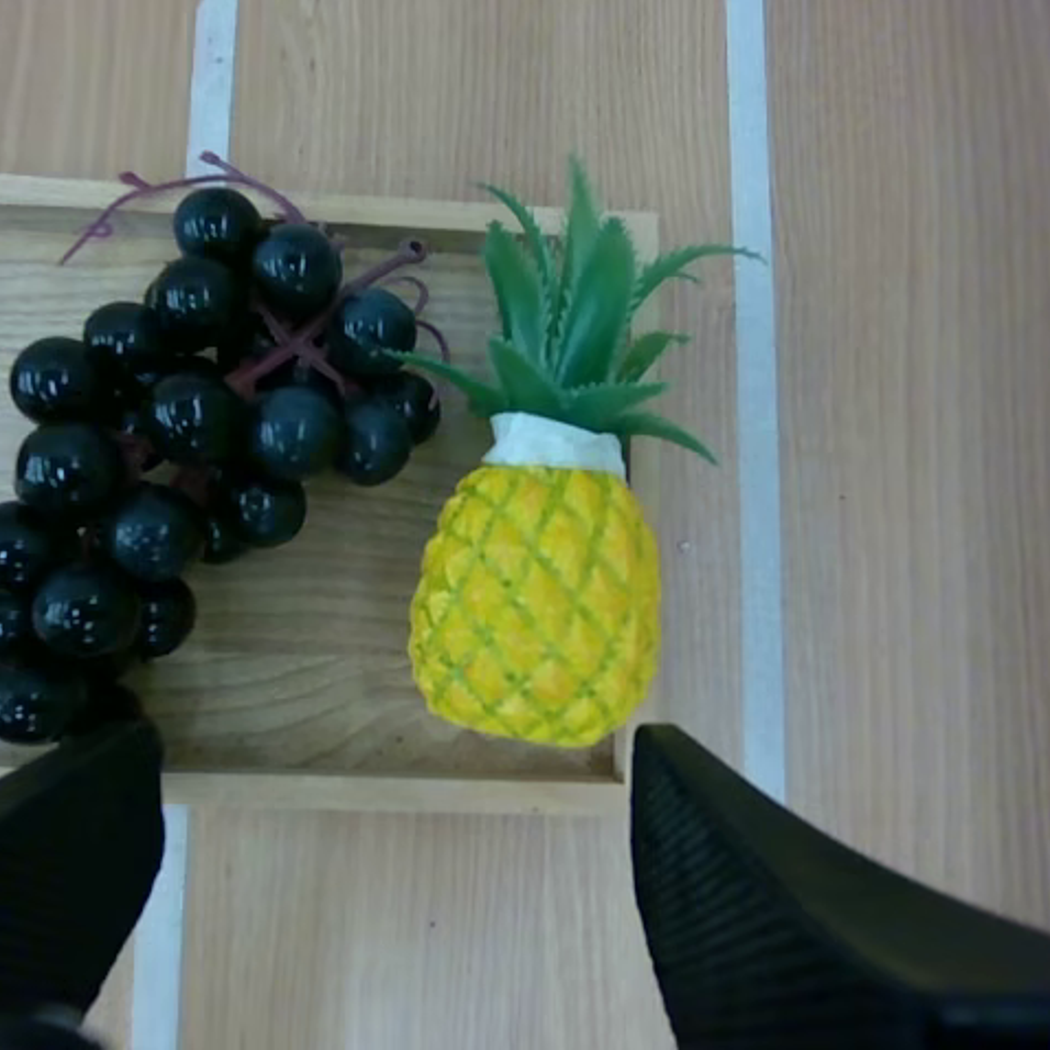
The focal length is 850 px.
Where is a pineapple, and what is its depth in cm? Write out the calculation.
Position in the image: (537, 605)
Opposite edges: (513, 737), (588, 182)
Size in the image = sqrt((588 - 513)^2 + (737 - 182)^2) = 560 px
Physical size: about 12.3 cm
Distance = focal length * physical size / size in the image = 850 * 12.3 / 560 = 18.7 cm
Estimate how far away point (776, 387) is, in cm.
25.1
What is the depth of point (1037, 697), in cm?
24.5
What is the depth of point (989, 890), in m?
0.238
